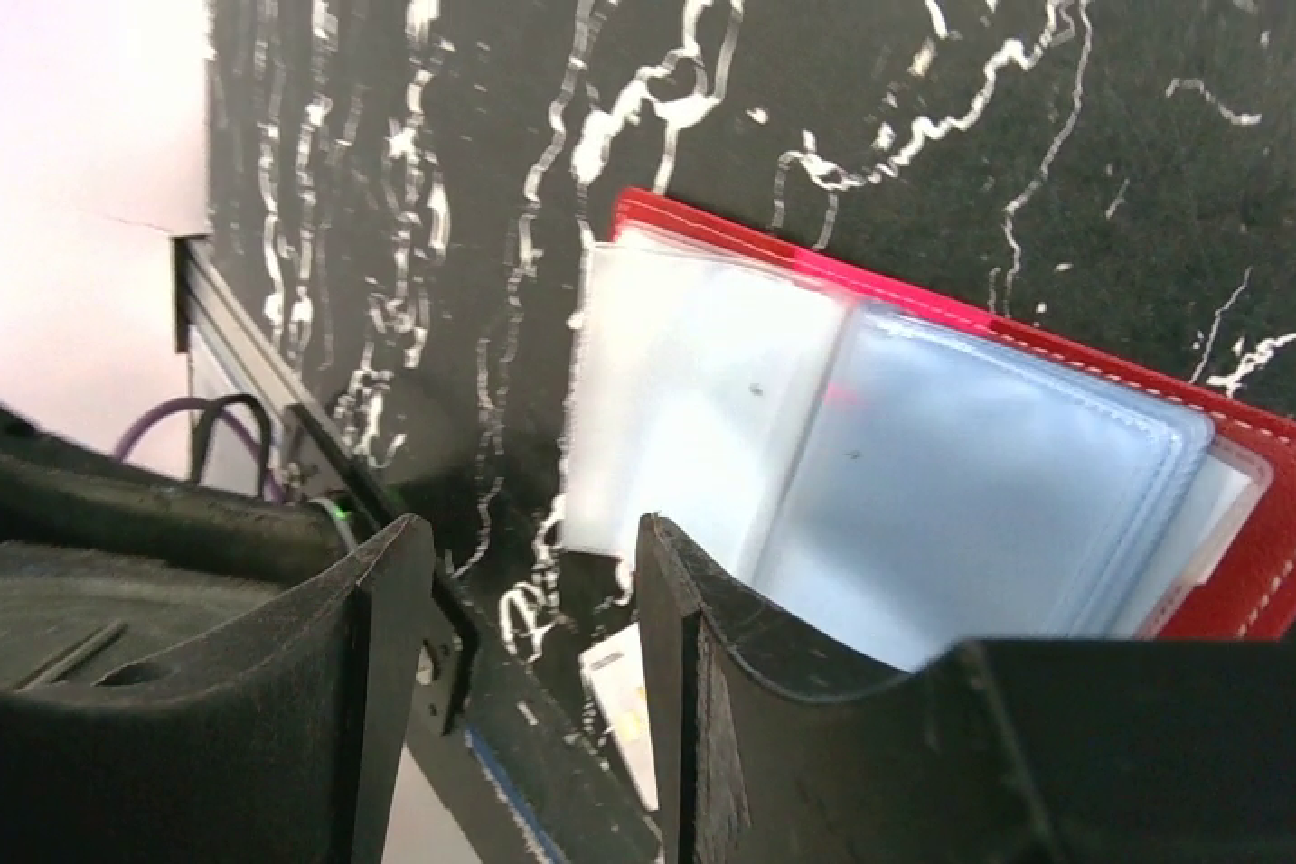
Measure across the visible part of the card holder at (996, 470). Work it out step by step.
Actual size ~ 6.3 cm
Edges: (804, 448), (1136, 574)
Size in the image = sqrt((1136 - 804)**2 + (574 - 448)**2) = 355 px
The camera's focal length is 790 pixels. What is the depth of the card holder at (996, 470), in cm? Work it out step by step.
Distance = focal length * actual size / size in the image = 790 * 6.3 / 355 = 14.0 cm
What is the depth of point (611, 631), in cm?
25.2
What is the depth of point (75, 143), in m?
0.489
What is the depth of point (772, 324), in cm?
17.1
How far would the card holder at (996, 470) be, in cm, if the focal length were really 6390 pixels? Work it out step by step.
Distance = focal length * actual size / size in the image = 6390 * 6.3 / 355 = 113.4 cm
